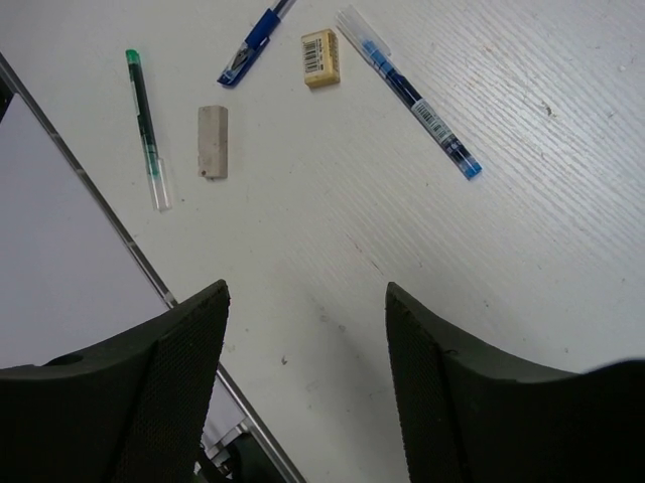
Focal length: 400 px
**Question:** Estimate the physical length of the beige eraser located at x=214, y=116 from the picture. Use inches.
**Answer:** approximately 2.2 in

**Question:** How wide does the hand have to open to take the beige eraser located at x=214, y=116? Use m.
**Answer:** approximately 0.022 m

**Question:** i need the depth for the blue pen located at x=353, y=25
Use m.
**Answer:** approximately 0.265 m

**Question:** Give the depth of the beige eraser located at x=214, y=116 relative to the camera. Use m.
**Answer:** approximately 0.302 m

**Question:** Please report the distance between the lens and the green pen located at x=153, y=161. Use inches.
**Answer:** approximately 13.3 in

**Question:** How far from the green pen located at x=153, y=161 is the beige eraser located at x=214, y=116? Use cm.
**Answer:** approximately 7.6 cm

